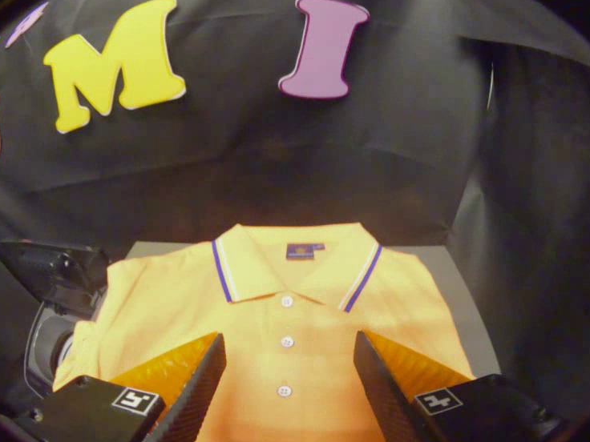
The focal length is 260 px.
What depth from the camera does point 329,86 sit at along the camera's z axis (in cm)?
47.1

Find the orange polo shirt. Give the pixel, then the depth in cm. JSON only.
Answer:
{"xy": [288, 375], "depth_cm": 12.9}

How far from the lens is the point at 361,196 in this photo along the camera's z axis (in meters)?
0.609

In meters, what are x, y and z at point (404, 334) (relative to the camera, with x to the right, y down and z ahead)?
(0.076, 0.088, 0.150)

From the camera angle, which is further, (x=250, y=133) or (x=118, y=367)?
(x=250, y=133)

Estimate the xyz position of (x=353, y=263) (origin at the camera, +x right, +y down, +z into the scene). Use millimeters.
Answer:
(47, 38, 202)

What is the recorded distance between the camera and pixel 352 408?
10.6cm

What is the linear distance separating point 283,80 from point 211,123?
0.601ft

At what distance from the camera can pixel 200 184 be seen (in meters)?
0.584

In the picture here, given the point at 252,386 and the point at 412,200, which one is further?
the point at 412,200

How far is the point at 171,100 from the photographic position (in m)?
0.437

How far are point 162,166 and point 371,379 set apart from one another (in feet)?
1.995

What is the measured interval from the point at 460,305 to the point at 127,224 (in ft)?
2.526

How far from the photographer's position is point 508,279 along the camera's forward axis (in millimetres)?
387

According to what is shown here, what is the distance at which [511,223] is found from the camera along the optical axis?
0.377 meters

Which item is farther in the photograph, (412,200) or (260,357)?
(412,200)

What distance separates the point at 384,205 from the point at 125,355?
589 millimetres

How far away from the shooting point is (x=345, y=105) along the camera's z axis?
50.1cm
